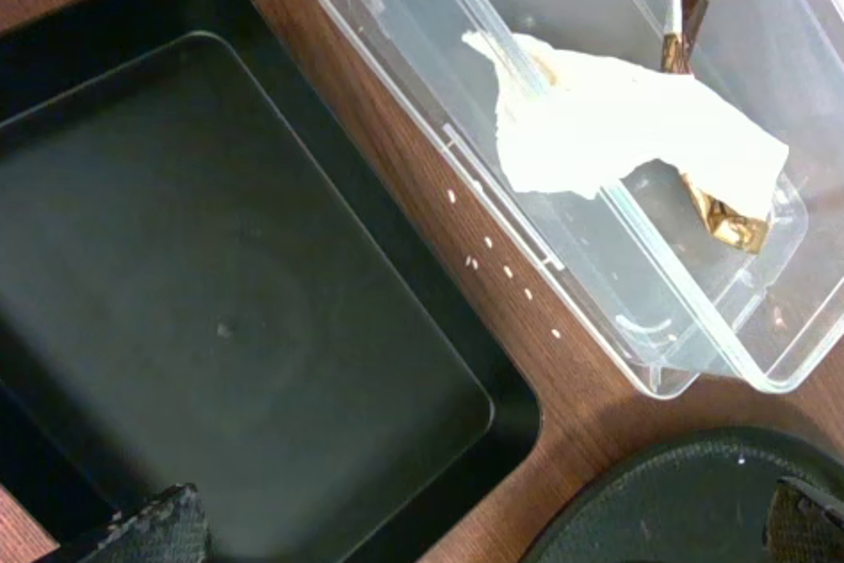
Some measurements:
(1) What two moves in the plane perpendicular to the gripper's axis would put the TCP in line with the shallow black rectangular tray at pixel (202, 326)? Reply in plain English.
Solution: Move 13.6 cm to the left and 5.5 cm down.
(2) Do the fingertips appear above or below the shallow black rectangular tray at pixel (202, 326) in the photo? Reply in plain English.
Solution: The fingertips appear below the shallow black rectangular tray at pixel (202, 326) in the photo.
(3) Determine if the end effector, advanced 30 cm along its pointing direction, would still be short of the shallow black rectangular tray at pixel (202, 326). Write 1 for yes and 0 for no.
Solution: 0
